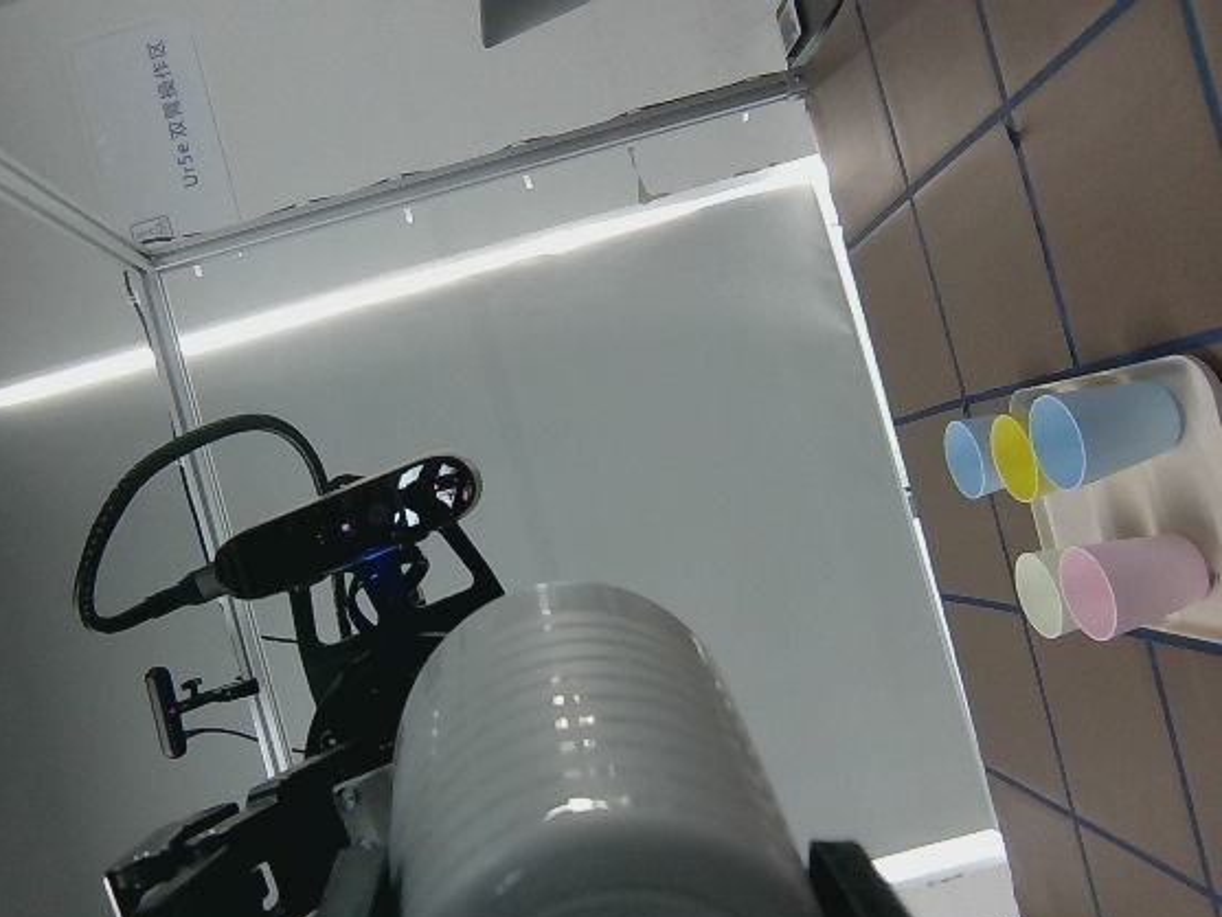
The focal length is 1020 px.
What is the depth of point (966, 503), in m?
1.19
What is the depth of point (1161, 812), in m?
0.94
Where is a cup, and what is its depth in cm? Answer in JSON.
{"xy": [1093, 433], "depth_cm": 75.0}
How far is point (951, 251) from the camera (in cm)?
106.5
